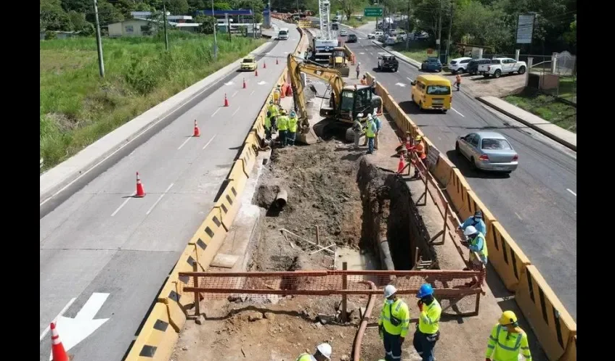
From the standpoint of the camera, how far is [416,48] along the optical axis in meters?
77.4

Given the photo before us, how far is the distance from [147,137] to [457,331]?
20.0 meters

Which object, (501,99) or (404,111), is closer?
(404,111)

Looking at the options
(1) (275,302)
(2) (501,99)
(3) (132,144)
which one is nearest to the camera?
(1) (275,302)

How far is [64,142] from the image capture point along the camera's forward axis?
23055mm

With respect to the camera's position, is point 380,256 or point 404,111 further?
point 404,111

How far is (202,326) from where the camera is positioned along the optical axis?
9.75m

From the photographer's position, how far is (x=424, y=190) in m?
16.6

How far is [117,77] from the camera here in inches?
1530

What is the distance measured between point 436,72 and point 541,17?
51.6 feet

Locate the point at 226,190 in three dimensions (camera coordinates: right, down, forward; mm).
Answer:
(-2470, 300, 15244)

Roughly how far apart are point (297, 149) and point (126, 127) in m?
10.5

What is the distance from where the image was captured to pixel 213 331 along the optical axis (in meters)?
9.58

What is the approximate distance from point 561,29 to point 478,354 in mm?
55483

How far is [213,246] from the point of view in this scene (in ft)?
41.6

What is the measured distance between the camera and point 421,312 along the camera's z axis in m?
7.86

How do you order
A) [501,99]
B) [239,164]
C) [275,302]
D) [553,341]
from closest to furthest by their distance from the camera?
[553,341] < [275,302] < [239,164] < [501,99]

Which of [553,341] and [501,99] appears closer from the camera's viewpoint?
[553,341]

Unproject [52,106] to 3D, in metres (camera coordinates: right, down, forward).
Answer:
(-16.19, -4.73, 31.61)

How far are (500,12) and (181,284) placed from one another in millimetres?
66322

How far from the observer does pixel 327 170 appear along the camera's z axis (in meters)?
20.4

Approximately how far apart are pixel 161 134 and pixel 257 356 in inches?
748

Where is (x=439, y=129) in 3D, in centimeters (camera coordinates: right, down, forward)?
(703, -272, 2646)
